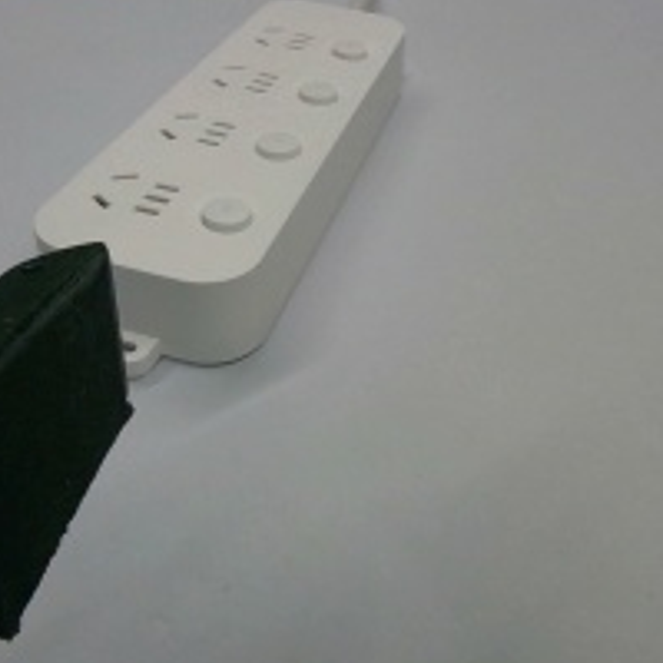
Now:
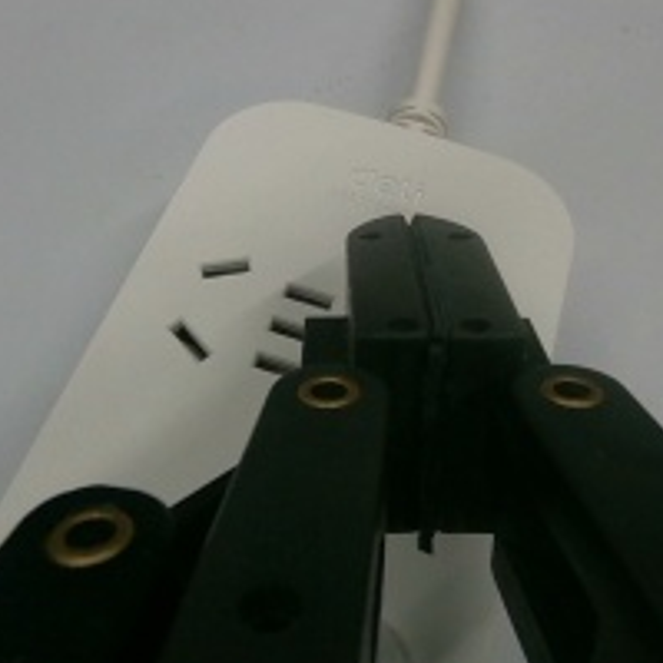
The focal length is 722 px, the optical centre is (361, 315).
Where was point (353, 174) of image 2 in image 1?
[318, 17]
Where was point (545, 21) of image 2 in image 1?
[412, 28]
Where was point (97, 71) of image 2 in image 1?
[199, 31]
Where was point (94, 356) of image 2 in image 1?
[224, 45]
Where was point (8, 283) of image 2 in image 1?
[166, 81]
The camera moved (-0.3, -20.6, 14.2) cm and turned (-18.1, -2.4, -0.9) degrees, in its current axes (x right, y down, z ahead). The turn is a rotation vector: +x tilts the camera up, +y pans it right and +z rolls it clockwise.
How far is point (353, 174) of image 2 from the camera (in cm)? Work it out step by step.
Same point in image 1: (318, 17)
Lens distortion: small
Without the rotation = (318, 17) rotated by (18.1, 2.4, 0.9) degrees = (350, -302)
Shift in y = -302 - 174 = -476 px
Pixels from centre = -302 - 315 = -617 px
Depth = (focal length · move down - pixels from centre · move ahead) / shift = (722 · (-20.6) - (-617) · 14.2) / (-476) = (-14873.2 - (-8761.4)) / (-476) = -6111.8 / (-476) = 12.8 cm
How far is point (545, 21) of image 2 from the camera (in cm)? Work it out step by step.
Same point in image 1: (412, 28)
Lens distortion: small
Without the rotation = (412, 28) rotated by (18.1, 2.4, 0.9) degrees = (464, -287)
Shift in y = -287 - 21 = -308 px
Pixels from centre = -287 - 315 = -602 px
Depth = (focal length · move down - pixels from centre · move ahead) / shift = (722 · (-20.6) - (-602) · 14.2) / (-308) = (-14873.2 - (-8548.4)) / (-308) = -6324.8 / (-308) = 20.5 cm
